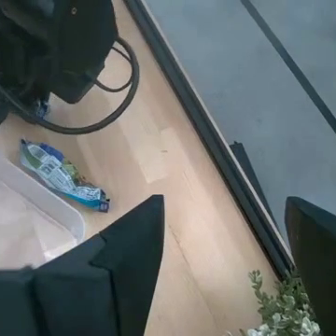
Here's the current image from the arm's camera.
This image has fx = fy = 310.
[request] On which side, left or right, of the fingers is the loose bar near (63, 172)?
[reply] left
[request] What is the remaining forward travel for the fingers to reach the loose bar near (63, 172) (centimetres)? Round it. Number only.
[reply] 24
